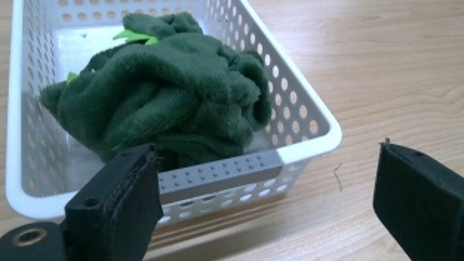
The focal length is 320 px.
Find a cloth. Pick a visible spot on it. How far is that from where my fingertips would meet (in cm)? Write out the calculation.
Where the fingertips would meet: at (261, 166), depth ≈ 11.4 cm
Cloth: at (165, 94), depth ≈ 17.6 cm
Ahead = object depth - fingertip depth = 17.6 - 11.4 = 6.2 cm
Right of the fingertips ≈ -4.7 cm
Down from the fingertips ≈ -3.6 cm
Distance = √(ahead² + right² + down²) = √(6.2² + (-4.7)² + (-3.6)²) = 8.6 cm
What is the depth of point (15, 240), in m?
0.06
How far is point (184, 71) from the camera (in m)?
0.17
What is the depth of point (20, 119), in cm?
16.1
